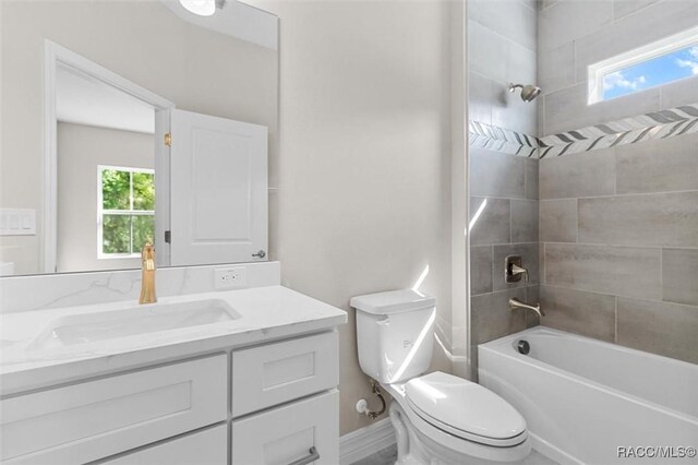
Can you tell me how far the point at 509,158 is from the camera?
2.15 m

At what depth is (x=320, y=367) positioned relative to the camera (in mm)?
913

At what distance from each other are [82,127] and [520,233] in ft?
7.46

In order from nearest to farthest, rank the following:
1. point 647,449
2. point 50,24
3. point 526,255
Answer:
point 50,24 < point 647,449 < point 526,255

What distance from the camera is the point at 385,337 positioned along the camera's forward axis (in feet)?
4.99

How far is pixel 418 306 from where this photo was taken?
1.61 m

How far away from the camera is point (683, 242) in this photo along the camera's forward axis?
1726 millimetres

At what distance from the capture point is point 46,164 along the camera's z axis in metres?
1.04

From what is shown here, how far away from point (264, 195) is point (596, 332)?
81.6 inches

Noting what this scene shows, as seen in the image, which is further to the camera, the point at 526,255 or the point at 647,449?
the point at 526,255

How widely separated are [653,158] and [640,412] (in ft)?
4.23

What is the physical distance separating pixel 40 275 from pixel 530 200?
2497 mm

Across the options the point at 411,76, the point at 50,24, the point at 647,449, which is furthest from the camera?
the point at 411,76

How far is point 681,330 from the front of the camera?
1733mm

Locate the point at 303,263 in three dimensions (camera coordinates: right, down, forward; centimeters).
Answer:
(-20, 14, 151)

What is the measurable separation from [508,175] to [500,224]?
1.06ft

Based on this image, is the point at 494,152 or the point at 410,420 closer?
the point at 410,420

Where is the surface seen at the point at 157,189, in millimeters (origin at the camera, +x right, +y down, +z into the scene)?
(-678, -153, 1217)

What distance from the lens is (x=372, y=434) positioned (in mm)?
1719

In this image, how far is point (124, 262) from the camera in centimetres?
117

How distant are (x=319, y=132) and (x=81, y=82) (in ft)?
2.79

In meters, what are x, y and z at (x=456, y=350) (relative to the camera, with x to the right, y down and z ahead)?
(0.63, 0.69, 2.00)

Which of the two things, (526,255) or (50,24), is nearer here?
(50,24)
